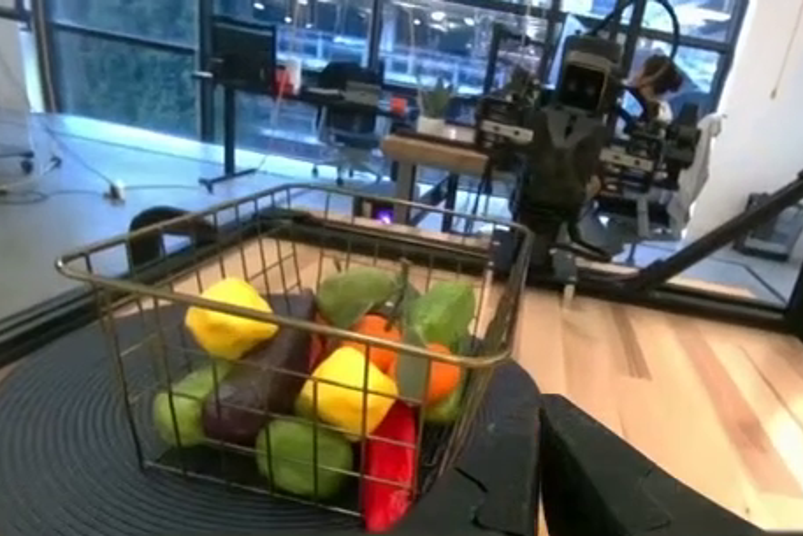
If the eggplant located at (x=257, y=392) were pushed sideways toward the image's middle, would it go right or left?
A) left
B) right
B)

A sideways reach starts at the eggplant and ends at the red pepper located at (x=390, y=459). Which image direction is that, right or left?
A) left
B) right
B)

